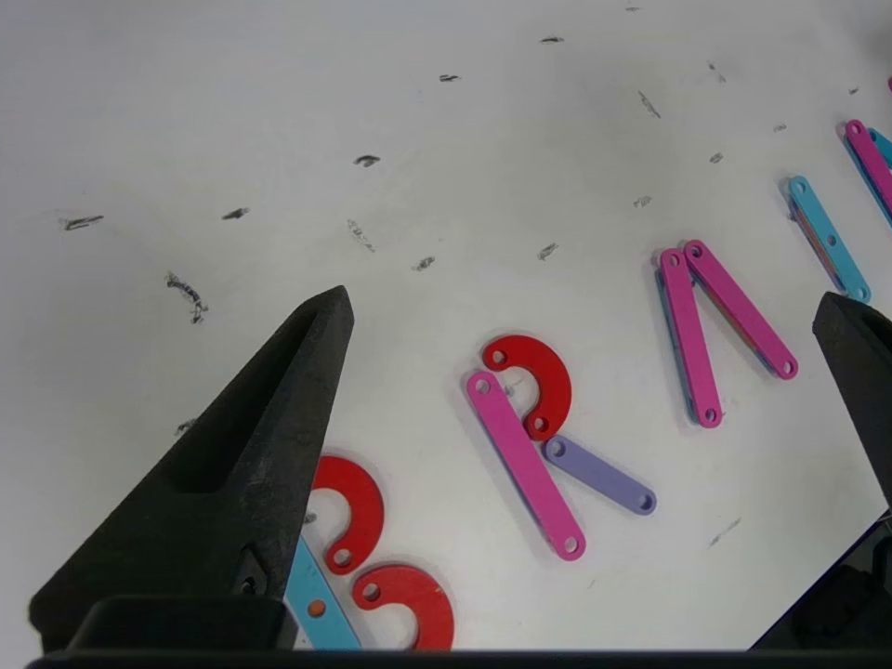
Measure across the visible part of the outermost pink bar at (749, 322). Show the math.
Actual size ≈ 13.0 cm
Opposite edges: (687, 243), (793, 377)
Size in the image = sqrt((793 - 687)^2 + (377 - 243)^2) = 171 px
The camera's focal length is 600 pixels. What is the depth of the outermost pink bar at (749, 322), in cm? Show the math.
Depth = focal length * actual size / size in the image = 600 * 13.0 / 171 = 45.6 cm
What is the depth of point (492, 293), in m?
0.396
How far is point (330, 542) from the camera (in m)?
0.337
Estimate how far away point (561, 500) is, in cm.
37.3
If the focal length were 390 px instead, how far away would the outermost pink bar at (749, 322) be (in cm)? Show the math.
Depth = focal length * actual size / size in the image = 390 * 13.0 / 171 = 29.6 cm
